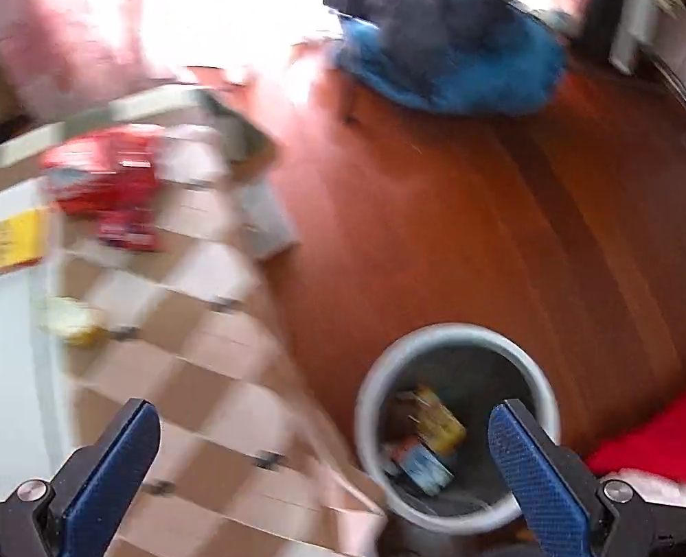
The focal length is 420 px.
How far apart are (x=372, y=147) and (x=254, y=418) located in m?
0.813

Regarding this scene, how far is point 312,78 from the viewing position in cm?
106.2

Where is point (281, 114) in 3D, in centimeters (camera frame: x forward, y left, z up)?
(99.1, 15.1, 41.0)

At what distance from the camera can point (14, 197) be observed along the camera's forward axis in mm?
333

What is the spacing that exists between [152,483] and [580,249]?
3.270ft

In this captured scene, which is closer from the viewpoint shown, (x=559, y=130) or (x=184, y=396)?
(x=184, y=396)

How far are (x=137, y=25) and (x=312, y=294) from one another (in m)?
0.737

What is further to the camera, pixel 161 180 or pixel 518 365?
pixel 518 365

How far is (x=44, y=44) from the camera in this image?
25.42 inches

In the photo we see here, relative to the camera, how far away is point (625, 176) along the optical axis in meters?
1.050

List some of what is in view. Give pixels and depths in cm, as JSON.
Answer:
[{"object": "small yellow wrapper", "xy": [75, 322], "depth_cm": 28.7}, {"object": "yellow packet", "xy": [3, 246], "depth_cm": 29.8}, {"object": "checkered cloth", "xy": [196, 387], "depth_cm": 28.2}]

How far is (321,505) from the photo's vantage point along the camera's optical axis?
0.909 feet

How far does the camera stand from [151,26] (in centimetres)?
77.5

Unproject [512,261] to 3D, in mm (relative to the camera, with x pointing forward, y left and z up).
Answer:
(875, -374, 39)

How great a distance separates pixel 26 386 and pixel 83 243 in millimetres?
135

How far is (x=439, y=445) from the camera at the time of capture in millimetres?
627

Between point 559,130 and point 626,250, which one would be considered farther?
point 559,130

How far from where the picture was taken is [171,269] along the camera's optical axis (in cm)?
31.9
